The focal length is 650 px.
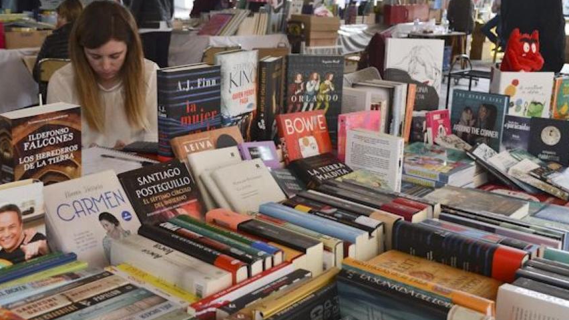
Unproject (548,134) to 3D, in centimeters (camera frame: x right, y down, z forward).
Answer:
(103, -10, 252)

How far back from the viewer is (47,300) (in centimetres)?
112

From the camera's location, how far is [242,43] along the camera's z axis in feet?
20.3

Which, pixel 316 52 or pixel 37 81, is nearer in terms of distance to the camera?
pixel 37 81

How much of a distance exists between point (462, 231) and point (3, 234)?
96 cm

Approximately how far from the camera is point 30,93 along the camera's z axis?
538cm

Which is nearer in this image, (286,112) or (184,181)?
(184,181)

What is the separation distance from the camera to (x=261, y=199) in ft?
5.66

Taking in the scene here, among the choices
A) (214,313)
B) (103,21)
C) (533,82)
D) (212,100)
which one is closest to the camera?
(214,313)

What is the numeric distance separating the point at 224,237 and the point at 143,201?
32 centimetres

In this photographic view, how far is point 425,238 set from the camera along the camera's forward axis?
138 cm

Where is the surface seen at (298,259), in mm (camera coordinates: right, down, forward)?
(29, 197, 1294)

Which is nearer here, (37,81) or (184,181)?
(184,181)

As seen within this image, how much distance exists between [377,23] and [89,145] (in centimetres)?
752

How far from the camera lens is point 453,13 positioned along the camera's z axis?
10.2 m

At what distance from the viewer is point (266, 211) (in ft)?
5.10

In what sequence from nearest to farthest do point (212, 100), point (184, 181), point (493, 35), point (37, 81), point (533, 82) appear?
point (184, 181) → point (212, 100) → point (533, 82) → point (37, 81) → point (493, 35)

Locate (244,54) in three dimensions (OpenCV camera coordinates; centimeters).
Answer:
(-13, -35, 218)

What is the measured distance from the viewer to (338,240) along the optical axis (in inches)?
54.1

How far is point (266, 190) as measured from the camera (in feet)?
5.76

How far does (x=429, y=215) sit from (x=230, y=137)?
2.33 feet

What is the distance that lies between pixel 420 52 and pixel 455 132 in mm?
401

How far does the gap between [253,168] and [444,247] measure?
627mm
